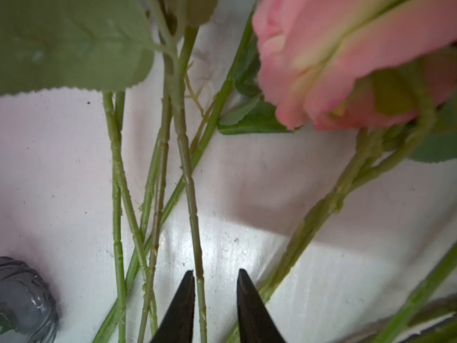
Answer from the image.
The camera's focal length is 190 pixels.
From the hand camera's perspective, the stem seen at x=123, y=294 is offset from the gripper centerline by 5.5cm down.
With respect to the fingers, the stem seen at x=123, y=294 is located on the left.
